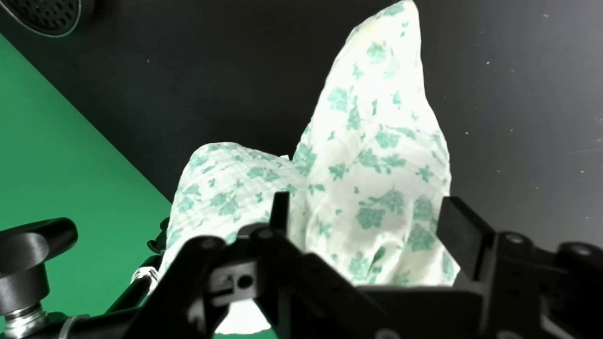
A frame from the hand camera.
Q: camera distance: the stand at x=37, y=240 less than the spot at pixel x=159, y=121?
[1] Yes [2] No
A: [1] Yes
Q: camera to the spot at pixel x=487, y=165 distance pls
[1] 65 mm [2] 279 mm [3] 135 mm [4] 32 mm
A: [2] 279 mm
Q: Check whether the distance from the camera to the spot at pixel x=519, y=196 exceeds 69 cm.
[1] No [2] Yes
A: [1] No
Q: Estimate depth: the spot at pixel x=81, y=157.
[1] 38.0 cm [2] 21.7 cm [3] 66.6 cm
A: [1] 38.0 cm
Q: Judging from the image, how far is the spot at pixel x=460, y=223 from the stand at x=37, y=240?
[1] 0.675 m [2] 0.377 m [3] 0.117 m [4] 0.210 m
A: [4] 0.210 m
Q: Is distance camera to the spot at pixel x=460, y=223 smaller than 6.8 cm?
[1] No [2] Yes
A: [1] No
